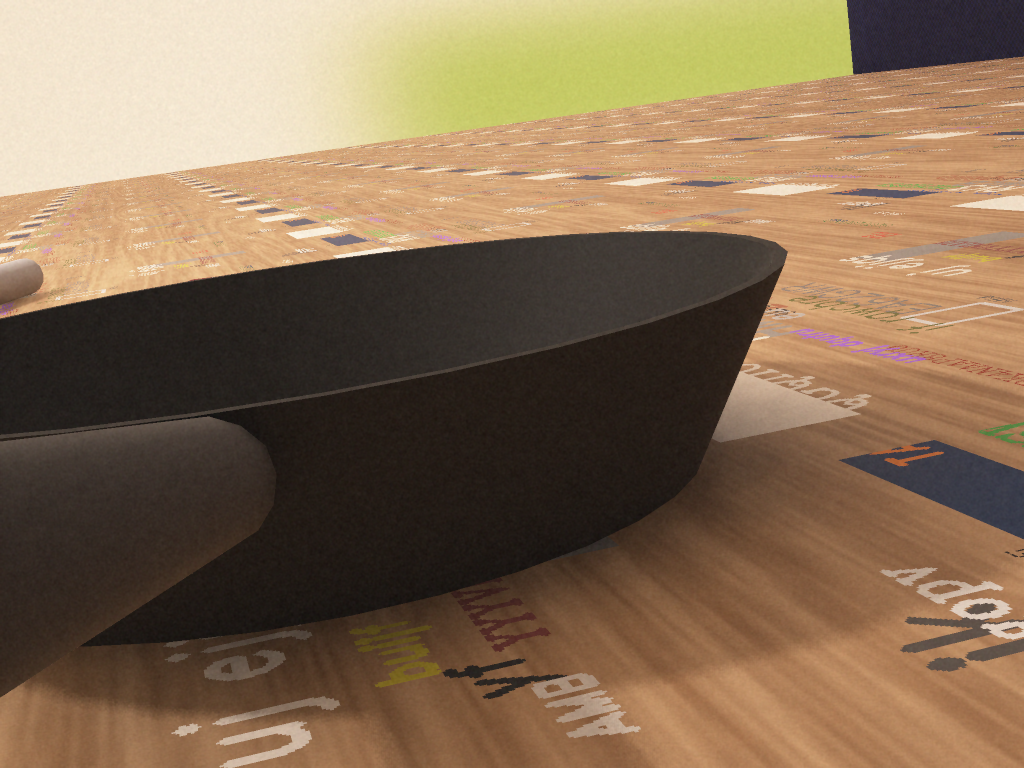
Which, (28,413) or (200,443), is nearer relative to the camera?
(200,443)

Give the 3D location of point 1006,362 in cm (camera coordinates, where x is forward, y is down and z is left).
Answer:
(39.6, -0.6, -13.3)

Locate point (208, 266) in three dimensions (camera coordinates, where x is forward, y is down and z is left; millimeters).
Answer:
(1042, -83, 215)

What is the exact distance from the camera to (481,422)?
0.250 metres

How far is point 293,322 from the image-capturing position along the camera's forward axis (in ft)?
1.501

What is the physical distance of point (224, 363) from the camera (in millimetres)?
450

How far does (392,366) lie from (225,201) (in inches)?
65.75

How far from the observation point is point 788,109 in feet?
8.616

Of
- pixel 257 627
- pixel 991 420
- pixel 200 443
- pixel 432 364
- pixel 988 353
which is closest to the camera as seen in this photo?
pixel 200 443

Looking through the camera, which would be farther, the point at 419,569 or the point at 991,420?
the point at 991,420

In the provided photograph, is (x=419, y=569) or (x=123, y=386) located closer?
(x=419, y=569)

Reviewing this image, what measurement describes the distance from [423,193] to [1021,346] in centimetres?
120.7

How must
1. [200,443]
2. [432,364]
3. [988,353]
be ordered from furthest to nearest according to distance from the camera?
[432,364] > [988,353] > [200,443]

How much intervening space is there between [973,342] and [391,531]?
0.233 m

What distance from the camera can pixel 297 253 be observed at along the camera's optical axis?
104.7 centimetres

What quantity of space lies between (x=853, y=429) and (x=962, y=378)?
0.053 m

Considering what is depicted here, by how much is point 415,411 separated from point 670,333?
0.054m

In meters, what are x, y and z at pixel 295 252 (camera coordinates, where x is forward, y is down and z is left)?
(1.058, -0.094, 0.155)

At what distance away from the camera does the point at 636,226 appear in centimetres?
90.3

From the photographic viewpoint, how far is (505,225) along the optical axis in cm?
104.0

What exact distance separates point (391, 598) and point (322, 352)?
0.647ft

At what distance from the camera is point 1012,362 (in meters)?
0.395

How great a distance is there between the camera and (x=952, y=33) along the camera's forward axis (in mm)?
4728
